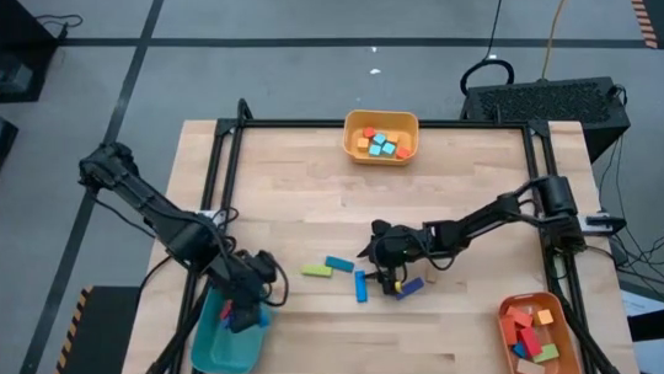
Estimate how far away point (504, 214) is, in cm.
71.6
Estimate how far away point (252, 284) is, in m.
0.65
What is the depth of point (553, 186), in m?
0.70
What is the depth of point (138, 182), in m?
0.66
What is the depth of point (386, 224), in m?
0.98
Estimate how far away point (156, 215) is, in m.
0.65
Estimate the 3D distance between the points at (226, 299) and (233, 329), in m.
0.07
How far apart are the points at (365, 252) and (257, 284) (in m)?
0.37
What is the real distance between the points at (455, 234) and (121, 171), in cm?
63.5
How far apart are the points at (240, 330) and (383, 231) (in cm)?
39.4
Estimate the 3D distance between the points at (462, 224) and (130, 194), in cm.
61.6
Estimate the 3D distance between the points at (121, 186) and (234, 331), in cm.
31.4
